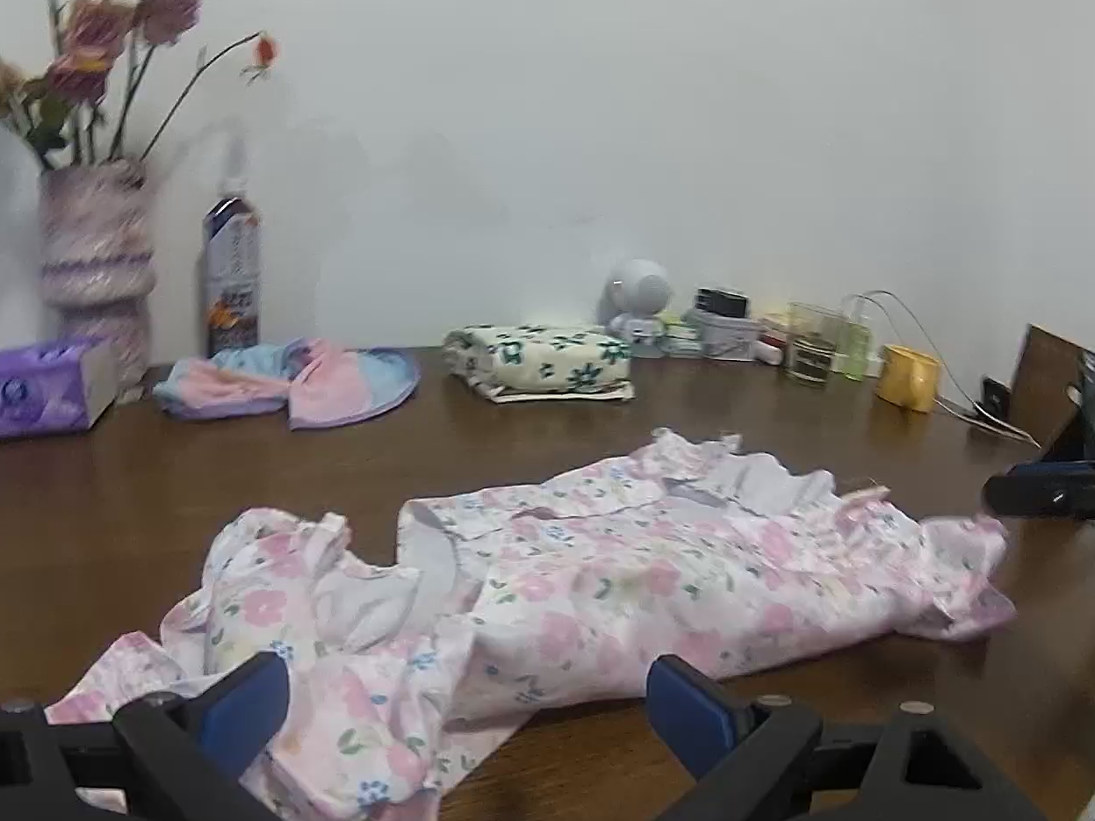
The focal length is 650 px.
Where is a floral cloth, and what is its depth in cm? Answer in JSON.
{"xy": [506, 363], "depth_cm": 59.2}
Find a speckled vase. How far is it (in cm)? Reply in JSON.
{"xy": [97, 269], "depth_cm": 53.9}
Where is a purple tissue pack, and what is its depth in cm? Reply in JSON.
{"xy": [47, 387], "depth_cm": 46.1}
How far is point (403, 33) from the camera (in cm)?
62.6
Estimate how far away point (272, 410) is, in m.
0.552
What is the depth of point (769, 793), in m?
0.071
